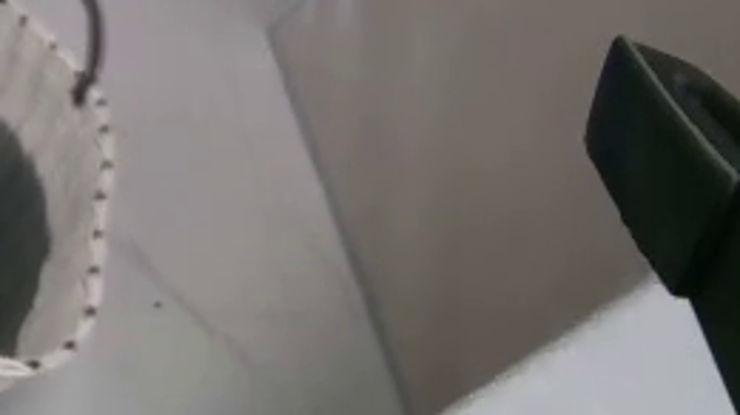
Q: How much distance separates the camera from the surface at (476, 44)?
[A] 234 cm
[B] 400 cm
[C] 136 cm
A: C
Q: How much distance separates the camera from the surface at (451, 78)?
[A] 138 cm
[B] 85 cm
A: A
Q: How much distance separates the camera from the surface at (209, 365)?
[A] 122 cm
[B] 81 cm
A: A
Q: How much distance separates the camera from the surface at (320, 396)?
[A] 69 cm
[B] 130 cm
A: B
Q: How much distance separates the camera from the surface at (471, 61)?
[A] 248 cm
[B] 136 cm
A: B
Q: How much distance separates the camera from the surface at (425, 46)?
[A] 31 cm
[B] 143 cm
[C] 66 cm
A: B
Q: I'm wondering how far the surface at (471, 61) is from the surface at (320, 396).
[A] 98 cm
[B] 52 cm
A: B
